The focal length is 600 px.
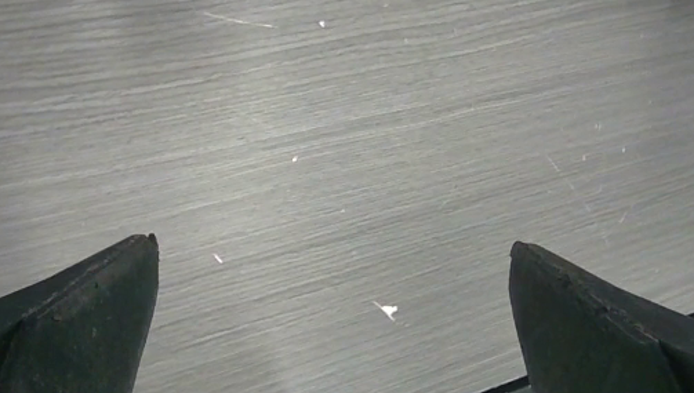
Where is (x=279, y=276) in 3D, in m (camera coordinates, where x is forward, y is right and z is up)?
(0.351, -0.040, -0.047)

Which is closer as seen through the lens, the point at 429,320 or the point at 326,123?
the point at 326,123

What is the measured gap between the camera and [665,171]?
44.0 cm

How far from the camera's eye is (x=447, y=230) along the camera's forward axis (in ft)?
1.263

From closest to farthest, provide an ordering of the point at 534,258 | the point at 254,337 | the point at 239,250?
the point at 534,258 → the point at 239,250 → the point at 254,337

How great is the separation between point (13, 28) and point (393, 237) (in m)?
0.232

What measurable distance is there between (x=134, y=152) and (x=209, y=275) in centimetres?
8.3

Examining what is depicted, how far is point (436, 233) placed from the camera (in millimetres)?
382

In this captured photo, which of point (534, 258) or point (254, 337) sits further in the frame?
point (254, 337)

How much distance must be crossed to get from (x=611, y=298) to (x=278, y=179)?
0.793 ft

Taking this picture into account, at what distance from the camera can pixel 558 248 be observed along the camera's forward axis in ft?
1.404

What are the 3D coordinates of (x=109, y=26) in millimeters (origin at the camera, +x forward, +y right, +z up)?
(267, -108, 77)

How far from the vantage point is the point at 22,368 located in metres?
0.087

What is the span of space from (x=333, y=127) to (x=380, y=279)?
0.108 meters

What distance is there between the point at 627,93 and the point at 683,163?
0.092m

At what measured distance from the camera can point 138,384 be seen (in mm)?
344

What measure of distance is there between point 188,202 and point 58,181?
0.207 ft

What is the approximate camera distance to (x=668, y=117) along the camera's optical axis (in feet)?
1.376

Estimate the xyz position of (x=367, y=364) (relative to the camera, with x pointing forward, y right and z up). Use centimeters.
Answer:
(40.3, 1.4, -11.3)

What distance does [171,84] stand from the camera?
11.29 inches

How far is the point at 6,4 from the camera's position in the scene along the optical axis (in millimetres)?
249

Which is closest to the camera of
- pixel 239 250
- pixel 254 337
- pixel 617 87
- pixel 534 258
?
pixel 534 258

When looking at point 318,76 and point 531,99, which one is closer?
point 318,76
